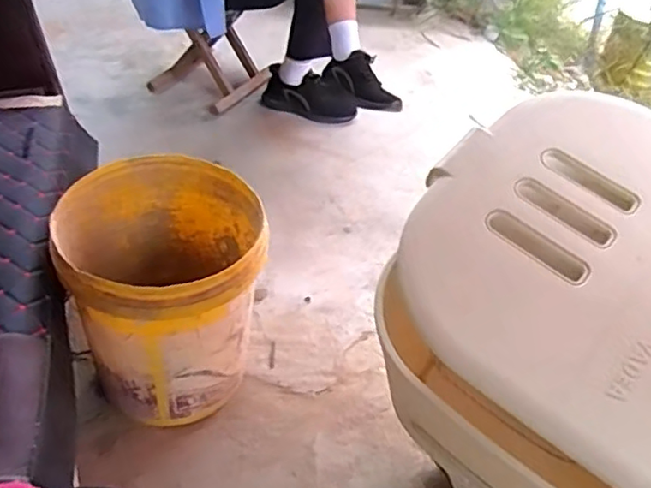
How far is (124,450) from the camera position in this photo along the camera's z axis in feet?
3.297

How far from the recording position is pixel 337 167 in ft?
5.324

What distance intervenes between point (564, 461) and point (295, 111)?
145.1cm

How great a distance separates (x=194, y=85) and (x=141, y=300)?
1325 millimetres

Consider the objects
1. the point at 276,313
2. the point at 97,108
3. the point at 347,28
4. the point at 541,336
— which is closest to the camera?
the point at 541,336

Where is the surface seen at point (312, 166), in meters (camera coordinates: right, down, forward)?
(-0.036, -0.211, 1.630)

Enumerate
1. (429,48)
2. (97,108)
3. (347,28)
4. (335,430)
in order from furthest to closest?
(429,48)
(97,108)
(347,28)
(335,430)

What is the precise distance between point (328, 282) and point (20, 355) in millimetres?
707

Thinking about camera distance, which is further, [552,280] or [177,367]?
[177,367]

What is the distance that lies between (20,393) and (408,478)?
61.8cm

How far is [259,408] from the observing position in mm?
1074

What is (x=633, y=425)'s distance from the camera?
33.9 centimetres

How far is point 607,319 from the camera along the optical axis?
0.373m

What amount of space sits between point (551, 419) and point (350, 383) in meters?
0.808

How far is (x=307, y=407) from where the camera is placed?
1082 millimetres

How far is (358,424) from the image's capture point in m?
1.059

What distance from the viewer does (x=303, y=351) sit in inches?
46.70

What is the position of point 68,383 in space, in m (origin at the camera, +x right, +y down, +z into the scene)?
(-0.326, 0.177, 0.762)

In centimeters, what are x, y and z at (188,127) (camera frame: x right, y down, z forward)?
(-39.6, -33.9, 173.4)

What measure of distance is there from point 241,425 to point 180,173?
1.475 ft

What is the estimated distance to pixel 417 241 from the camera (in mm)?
406

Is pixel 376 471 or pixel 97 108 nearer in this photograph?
pixel 376 471

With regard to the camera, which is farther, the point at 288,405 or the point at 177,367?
the point at 288,405
